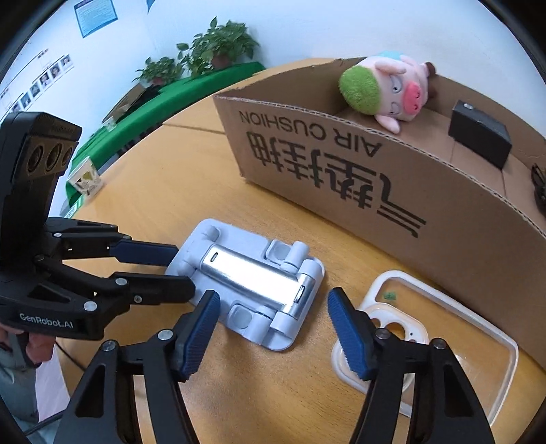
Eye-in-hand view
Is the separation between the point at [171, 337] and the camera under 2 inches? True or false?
false
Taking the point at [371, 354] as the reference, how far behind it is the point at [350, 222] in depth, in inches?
3.0 inches
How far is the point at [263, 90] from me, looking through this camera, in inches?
6.5 inches
